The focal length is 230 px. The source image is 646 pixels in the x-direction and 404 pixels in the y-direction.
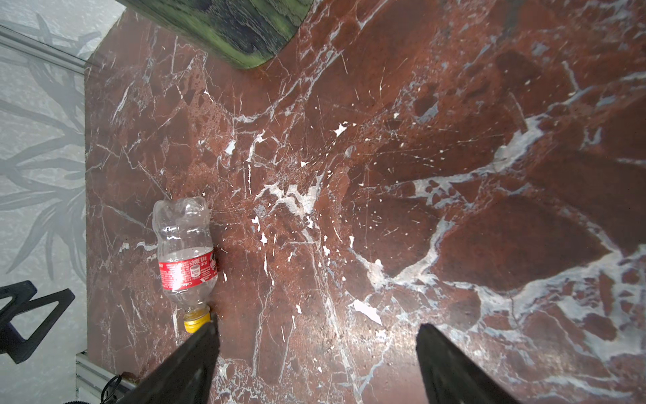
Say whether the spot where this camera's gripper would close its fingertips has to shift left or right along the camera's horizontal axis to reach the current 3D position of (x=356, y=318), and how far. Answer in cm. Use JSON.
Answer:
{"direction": "right", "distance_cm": 3.8}

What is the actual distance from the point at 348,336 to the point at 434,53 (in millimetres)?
237

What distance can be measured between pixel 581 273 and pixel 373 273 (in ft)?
0.417

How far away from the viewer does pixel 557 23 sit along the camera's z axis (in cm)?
14.6

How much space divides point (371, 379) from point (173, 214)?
258mm

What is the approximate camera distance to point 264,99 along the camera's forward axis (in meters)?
0.272

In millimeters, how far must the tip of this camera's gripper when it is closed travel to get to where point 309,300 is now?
144

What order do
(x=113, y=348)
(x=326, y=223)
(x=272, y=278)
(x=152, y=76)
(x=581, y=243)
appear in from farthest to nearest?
1. (x=113, y=348)
2. (x=152, y=76)
3. (x=272, y=278)
4. (x=326, y=223)
5. (x=581, y=243)

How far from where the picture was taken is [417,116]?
186 millimetres

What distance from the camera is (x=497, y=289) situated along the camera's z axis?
0.156 metres

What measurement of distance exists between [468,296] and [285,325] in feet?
0.574

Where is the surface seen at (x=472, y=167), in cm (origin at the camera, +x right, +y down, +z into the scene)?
(11.5, -2.5, 16.6)

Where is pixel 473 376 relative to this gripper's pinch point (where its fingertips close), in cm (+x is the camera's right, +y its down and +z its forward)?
(4.6, -0.4, -2.9)

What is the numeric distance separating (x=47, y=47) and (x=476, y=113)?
0.963 m

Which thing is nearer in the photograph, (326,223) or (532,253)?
(532,253)

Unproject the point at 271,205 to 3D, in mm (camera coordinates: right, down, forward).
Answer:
(-50, 2, 261)

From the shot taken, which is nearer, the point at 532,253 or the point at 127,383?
the point at 532,253

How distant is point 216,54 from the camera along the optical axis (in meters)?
0.258

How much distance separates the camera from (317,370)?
0.740 feet

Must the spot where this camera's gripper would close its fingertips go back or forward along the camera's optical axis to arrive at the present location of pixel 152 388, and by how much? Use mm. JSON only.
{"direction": "back", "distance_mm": 32}

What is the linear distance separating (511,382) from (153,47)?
0.626 metres

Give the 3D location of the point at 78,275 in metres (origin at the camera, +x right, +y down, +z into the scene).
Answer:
(-0.624, 0.177, 0.599)

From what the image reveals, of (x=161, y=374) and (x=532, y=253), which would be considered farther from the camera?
(x=532, y=253)

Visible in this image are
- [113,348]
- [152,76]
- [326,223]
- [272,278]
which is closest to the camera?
[326,223]

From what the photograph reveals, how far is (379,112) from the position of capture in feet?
0.662

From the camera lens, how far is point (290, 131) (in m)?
0.251

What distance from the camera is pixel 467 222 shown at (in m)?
0.166
